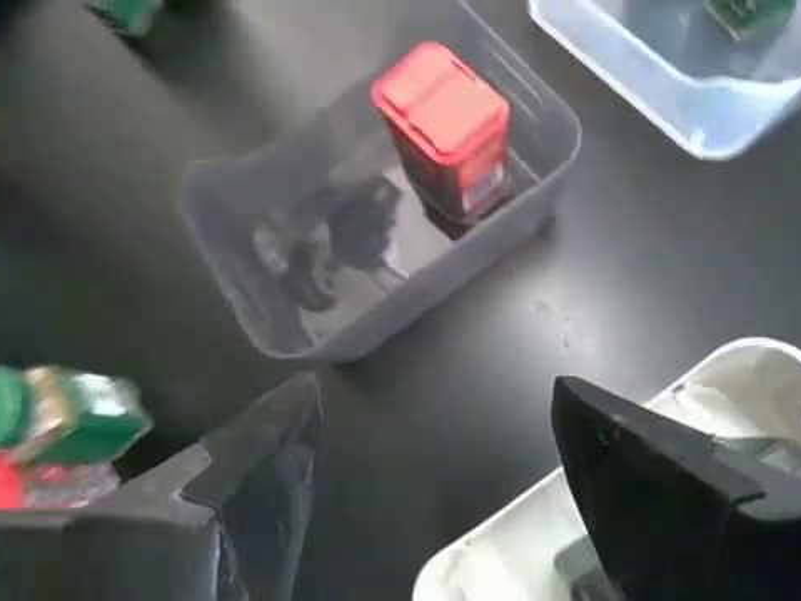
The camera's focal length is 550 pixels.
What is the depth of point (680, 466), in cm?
6.8
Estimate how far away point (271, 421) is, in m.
0.08
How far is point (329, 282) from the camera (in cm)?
38.1
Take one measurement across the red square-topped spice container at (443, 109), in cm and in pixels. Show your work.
Actual size ≈ 10.3 cm
Opposite edges: (393, 65), (503, 193)
Size in the image = √((503 − 393)² + (193 − 65)²) = 169 px
